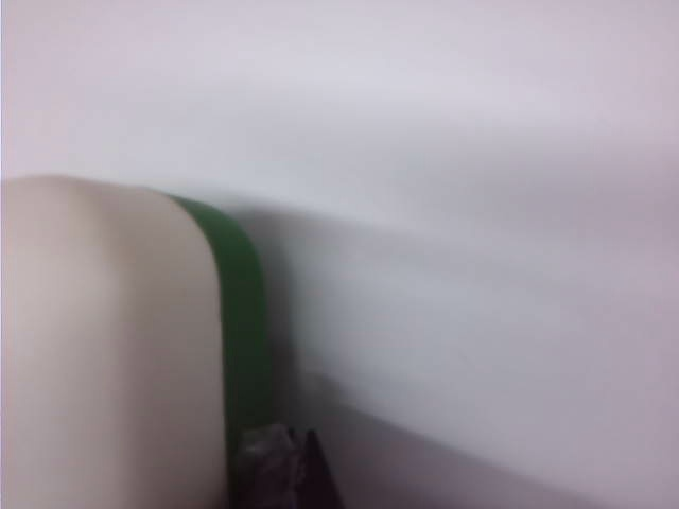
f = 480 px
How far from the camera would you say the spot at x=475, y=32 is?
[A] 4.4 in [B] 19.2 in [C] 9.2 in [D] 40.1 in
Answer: [A] 4.4 in
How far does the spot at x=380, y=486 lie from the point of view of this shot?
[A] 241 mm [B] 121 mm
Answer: [B] 121 mm
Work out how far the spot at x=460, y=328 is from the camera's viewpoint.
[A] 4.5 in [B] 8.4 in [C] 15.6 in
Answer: [A] 4.5 in
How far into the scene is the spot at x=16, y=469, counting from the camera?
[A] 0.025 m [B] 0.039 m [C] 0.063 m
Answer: [C] 0.063 m
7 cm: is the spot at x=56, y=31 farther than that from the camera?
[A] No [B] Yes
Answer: [B] Yes
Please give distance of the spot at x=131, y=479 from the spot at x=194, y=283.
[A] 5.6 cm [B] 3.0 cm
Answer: [B] 3.0 cm
